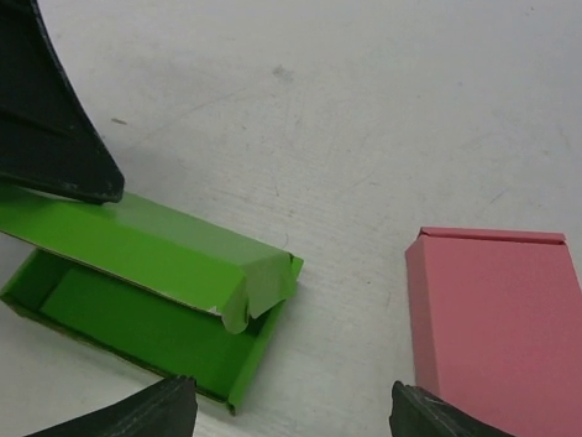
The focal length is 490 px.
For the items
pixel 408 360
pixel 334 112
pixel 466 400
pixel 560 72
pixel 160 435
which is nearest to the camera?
pixel 160 435

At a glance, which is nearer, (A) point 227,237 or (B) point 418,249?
(A) point 227,237

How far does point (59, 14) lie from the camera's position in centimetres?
42.2

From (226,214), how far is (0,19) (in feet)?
0.516

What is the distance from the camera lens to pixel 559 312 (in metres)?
0.232

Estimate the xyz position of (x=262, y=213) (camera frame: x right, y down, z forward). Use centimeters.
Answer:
(-1.7, -0.3, 29.9)

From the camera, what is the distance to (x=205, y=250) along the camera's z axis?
188 millimetres

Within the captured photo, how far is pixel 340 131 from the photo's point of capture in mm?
339

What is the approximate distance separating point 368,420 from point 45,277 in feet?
0.602

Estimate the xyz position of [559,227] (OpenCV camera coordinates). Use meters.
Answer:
(0.163, 0.005, 0.292)

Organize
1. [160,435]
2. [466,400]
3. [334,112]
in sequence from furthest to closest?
[334,112] → [466,400] → [160,435]

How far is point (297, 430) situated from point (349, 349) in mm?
47

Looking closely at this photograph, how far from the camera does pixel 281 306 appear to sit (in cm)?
26.0

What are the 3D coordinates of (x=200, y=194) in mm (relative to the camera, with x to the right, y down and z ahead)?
(-57, -15, 307)

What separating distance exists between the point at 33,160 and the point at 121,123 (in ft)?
0.542

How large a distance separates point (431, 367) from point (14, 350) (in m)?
0.207

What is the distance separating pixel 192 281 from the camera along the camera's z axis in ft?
0.564

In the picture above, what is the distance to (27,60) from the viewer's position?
0.184 metres

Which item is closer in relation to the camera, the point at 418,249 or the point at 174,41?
the point at 418,249

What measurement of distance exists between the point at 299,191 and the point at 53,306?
0.510 ft

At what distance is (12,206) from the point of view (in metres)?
0.193

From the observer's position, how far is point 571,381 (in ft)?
0.700

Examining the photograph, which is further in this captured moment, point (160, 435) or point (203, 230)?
point (203, 230)
